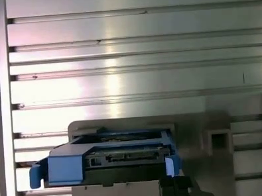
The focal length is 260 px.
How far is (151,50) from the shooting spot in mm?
362

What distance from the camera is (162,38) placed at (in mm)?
362

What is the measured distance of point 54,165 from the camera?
20.8cm

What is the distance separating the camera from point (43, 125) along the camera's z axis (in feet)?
1.233

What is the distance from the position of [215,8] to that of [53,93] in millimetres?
254

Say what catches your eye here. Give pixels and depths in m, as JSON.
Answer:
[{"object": "disk", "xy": [111, 160], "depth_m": 0.209}]

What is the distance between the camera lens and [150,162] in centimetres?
20.6

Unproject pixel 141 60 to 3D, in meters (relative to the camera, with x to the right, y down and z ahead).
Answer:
(0.015, -0.052, 0.363)

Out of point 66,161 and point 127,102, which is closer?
point 66,161

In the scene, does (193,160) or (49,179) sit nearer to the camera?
(49,179)

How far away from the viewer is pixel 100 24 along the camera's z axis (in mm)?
369

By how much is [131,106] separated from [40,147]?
0.136 metres

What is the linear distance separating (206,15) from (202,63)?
68mm

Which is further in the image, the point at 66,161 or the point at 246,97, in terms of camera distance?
the point at 246,97

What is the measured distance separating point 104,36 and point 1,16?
0.146 meters

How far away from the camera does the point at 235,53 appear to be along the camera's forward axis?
351 millimetres

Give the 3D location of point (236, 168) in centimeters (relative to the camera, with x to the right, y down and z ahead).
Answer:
(14.4, 9.7, 35.1)

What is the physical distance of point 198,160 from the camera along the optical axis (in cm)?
35.0
